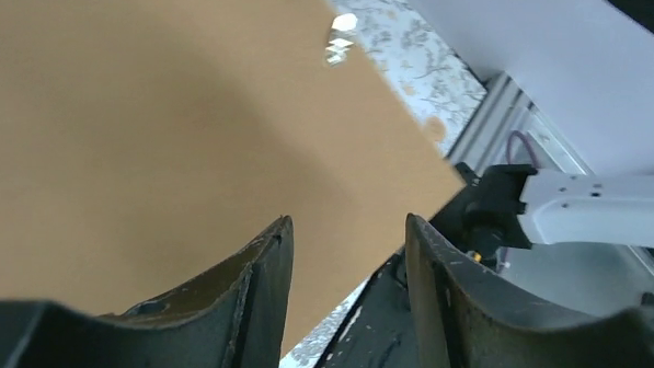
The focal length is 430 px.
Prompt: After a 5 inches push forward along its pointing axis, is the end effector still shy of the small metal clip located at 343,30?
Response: No

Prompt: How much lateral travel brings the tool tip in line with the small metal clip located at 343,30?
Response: Left 0.1 inches

